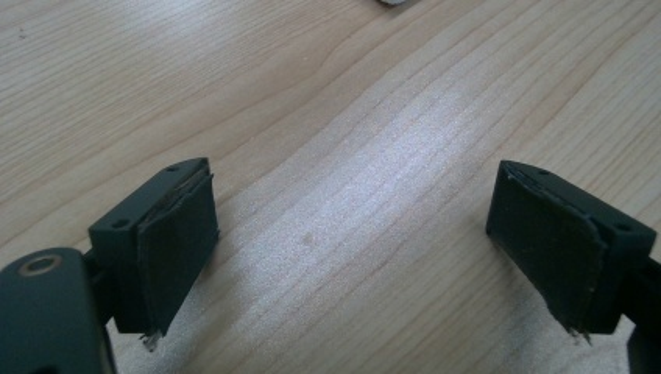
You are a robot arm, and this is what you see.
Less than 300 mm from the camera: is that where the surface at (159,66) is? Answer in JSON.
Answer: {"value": true}
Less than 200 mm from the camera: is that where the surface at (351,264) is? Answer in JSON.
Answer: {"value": true}
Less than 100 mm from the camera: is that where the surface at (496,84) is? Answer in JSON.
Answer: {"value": false}
